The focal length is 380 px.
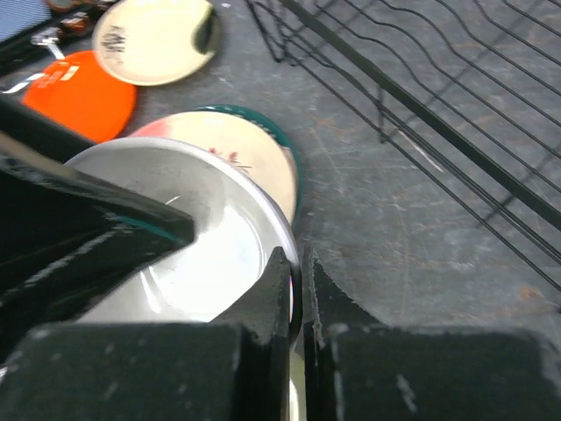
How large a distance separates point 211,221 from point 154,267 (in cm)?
3.8

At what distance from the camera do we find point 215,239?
17.1 cm

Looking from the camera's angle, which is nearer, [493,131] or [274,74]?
[493,131]

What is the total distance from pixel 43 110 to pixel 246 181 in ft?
1.518

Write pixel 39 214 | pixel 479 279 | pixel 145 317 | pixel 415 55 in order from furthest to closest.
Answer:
pixel 415 55, pixel 479 279, pixel 145 317, pixel 39 214

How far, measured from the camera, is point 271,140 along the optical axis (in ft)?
1.270

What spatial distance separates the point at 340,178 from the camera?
389mm

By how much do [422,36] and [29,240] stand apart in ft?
1.423

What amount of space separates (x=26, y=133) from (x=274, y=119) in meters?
0.299

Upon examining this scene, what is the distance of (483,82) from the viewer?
38.5cm

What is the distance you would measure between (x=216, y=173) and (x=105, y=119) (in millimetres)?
373

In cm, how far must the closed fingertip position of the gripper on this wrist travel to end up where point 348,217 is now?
23.5

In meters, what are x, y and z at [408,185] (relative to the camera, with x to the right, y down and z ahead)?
(0.129, -0.025, 0.372)

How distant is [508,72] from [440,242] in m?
0.199

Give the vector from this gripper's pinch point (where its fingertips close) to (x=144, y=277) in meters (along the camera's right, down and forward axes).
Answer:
(-0.071, 0.014, 0.032)

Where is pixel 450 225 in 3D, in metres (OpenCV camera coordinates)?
(0.163, 0.015, 0.352)

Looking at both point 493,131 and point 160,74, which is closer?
point 493,131

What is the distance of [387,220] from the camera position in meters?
0.366

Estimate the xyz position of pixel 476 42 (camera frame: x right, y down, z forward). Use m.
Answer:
(0.215, -0.184, 0.401)

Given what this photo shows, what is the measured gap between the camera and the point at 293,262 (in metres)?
0.124

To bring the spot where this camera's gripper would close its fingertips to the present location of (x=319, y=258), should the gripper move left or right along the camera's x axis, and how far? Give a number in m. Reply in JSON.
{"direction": "right", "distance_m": 0.032}

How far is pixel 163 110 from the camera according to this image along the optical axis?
45.9 centimetres

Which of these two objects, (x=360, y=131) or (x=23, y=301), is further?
(x=360, y=131)

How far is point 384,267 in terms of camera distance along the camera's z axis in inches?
13.95

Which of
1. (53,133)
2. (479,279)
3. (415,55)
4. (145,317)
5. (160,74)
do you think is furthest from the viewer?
(160,74)

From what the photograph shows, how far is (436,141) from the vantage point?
0.379 meters

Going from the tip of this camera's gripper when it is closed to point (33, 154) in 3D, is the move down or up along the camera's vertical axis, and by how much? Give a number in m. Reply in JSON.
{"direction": "up", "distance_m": 0.033}
